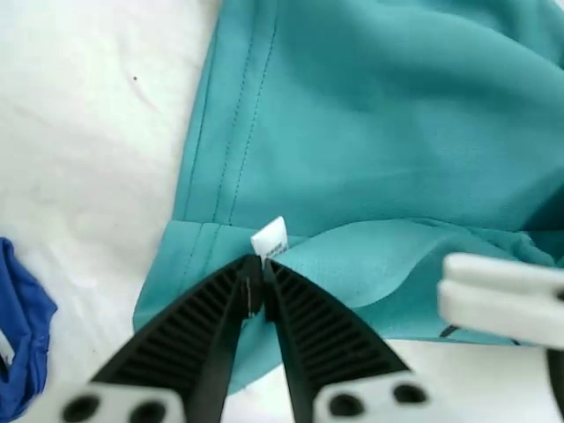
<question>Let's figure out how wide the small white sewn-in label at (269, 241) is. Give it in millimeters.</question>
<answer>approximately 16 millimeters</answer>
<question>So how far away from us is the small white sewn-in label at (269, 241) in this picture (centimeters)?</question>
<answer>approximately 15.8 centimeters</answer>
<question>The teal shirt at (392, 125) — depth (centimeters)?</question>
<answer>approximately 15.5 centimeters</answer>
